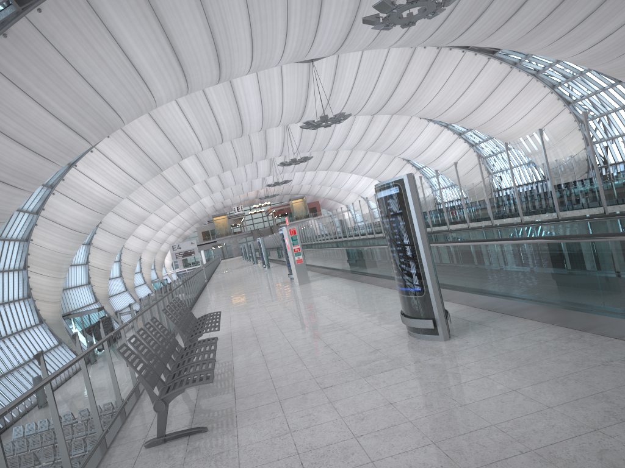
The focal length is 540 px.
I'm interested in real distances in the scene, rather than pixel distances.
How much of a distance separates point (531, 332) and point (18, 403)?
457 cm

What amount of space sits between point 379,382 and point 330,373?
32.5 inches

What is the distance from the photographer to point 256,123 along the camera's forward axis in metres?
47.1

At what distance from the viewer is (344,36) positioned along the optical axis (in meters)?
30.7

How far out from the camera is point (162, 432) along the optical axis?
183 inches

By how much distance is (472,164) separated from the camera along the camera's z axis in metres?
9.97

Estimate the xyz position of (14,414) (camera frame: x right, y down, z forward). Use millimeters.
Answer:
(-1890, 1147, 3431)

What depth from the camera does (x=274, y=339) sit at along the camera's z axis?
841cm

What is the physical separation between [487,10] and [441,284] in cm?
2644

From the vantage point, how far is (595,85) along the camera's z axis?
141 ft

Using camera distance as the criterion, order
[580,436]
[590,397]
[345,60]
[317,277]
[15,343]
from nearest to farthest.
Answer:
[580,436]
[590,397]
[317,277]
[15,343]
[345,60]

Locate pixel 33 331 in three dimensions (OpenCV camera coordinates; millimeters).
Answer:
(-21137, 7369, 40972)

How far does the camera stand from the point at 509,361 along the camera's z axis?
187 inches

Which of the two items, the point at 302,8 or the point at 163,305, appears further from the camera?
the point at 302,8

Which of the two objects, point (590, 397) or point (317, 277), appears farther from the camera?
point (317, 277)

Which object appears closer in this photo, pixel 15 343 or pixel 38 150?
pixel 38 150

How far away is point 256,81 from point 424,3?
22358 mm

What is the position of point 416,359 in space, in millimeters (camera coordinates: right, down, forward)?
(1047, 1268, 5445)

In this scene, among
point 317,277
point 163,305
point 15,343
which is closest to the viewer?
point 163,305

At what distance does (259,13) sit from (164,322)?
19.6m

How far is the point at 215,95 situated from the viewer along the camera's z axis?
41160 mm

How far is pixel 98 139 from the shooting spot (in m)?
30.4

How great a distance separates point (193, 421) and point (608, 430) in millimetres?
3490
